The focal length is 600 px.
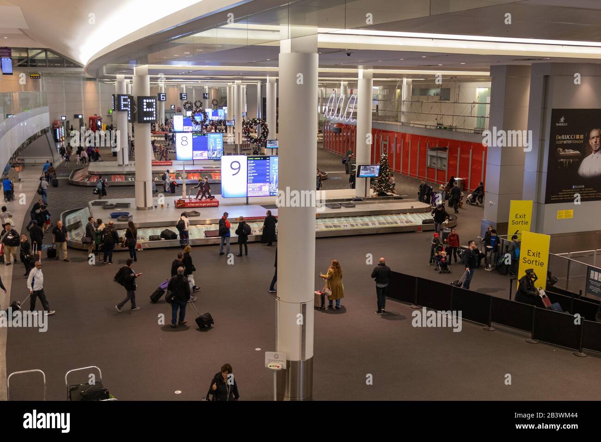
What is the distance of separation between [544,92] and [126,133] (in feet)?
94.0

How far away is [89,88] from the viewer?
209ft

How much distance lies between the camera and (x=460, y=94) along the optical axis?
35844 millimetres

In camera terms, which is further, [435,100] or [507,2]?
[435,100]

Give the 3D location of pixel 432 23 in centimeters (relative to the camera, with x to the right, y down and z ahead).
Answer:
(195, -291, 877)

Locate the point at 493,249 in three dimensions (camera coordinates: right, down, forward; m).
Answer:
(5.74, 0.84, 17.67)

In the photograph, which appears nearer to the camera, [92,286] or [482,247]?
[92,286]

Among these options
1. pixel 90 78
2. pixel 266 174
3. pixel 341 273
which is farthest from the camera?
pixel 90 78

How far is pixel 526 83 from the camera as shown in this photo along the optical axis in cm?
1981

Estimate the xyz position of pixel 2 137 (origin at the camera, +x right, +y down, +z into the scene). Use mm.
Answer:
(-11044, -3088, 22031)

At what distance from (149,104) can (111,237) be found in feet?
23.7

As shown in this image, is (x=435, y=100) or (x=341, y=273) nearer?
(x=341, y=273)

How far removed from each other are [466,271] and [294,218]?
7399 mm

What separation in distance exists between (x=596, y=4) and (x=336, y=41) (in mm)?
8448

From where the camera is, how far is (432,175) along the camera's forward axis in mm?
36281

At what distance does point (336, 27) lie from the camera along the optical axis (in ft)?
23.3

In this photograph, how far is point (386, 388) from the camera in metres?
9.69

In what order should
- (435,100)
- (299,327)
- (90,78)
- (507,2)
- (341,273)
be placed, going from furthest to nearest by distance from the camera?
(90,78) → (435,100) → (341,273) → (299,327) → (507,2)

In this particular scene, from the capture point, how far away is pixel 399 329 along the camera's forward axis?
41.1 feet

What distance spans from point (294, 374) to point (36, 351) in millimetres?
5295

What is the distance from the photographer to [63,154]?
46.8 m

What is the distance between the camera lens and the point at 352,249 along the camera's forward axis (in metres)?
19.5

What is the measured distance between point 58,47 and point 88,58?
4.65 meters
